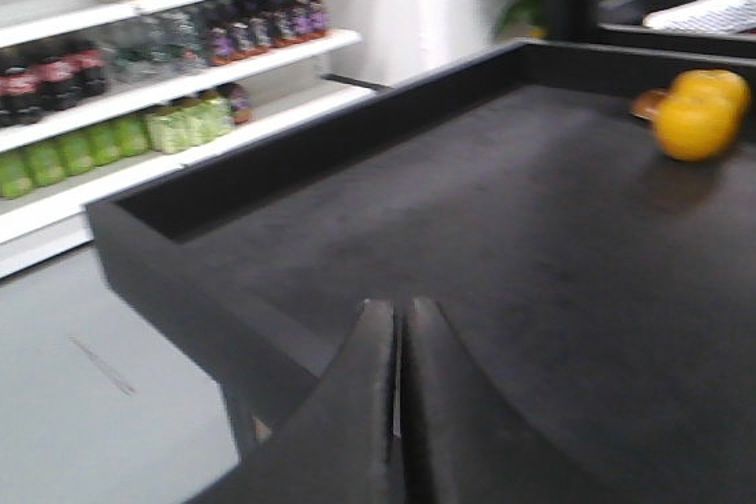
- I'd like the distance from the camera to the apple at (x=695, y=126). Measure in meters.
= 0.735
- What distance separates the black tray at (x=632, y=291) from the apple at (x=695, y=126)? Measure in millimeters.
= 270
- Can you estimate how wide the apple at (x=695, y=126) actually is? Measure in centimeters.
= 9.4
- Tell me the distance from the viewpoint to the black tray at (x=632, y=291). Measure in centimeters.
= 55.9
